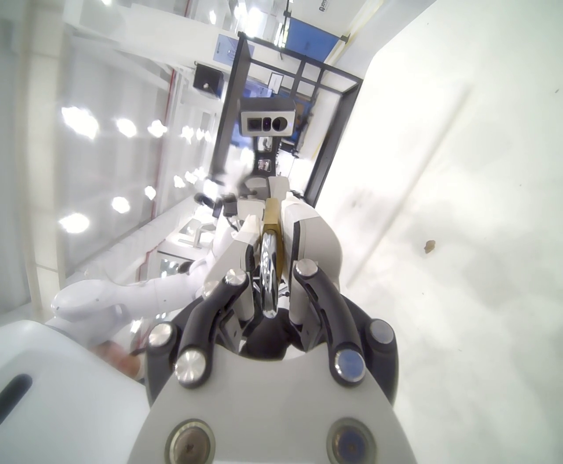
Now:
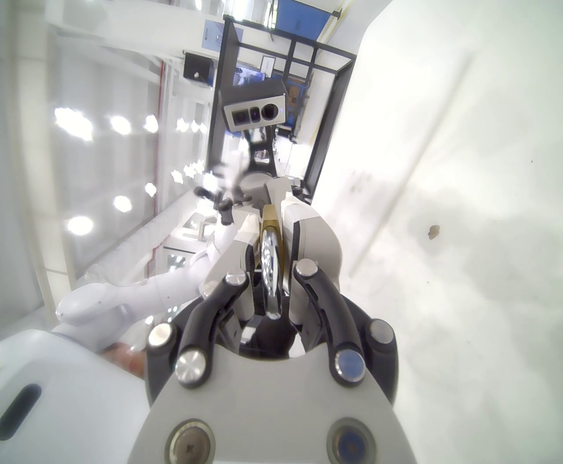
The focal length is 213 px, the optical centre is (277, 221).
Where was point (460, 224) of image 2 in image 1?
[455, 239]
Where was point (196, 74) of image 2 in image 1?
[205, 85]
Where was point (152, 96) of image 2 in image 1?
[161, 102]
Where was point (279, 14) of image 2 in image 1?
[290, 34]
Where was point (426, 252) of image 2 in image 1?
[422, 265]
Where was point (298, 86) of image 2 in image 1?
[304, 104]
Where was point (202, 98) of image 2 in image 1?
[209, 108]
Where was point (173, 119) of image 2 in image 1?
[178, 126]
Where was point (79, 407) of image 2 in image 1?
[68, 402]
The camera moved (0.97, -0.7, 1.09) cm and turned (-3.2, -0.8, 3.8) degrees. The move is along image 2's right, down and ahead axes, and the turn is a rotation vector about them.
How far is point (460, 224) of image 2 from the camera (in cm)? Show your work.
Same point in image 1: (455, 239)
Lens distortion: too large to triangulate
Depth by eye: about 17.0 cm
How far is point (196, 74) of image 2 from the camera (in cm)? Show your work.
Same point in image 1: (205, 85)
Lens distortion: small
Corrected for the turn = (205, 85) rotated by (3.2, 0.8, -3.8) degrees = (196, 74)
Parallax in x = 196 - 196 = 0 px, too small to triangulate
Depth by eye: about 379.9 cm
